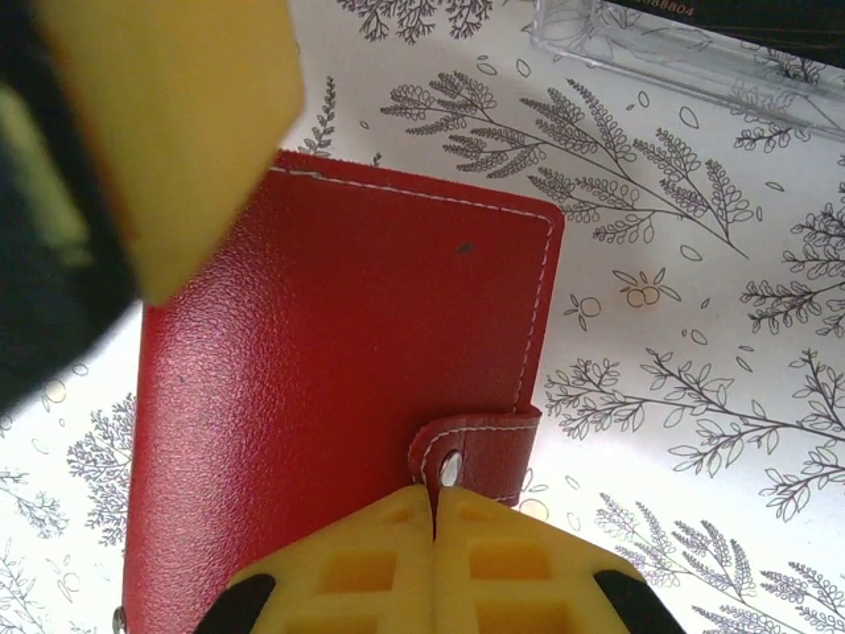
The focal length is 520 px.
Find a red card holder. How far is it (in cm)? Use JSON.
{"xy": [353, 346], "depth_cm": 9.5}
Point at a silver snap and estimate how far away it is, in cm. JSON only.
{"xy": [450, 469], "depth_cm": 10.1}
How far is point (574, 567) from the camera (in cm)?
6.4
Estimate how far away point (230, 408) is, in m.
0.094
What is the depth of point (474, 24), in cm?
14.8
